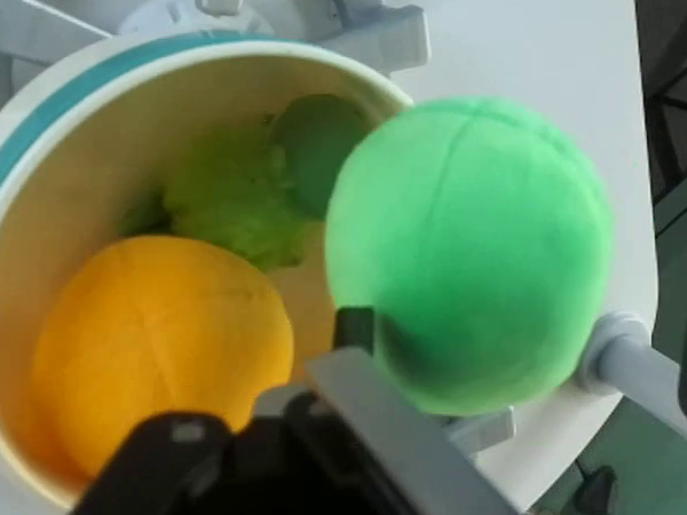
To remove the green plush toy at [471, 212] from the shot by discarding one half, right or left, which half goes?
Answer:
right
Which vertical edge of the frame is the closest one to the green plush toy, right or left?
Answer:
right
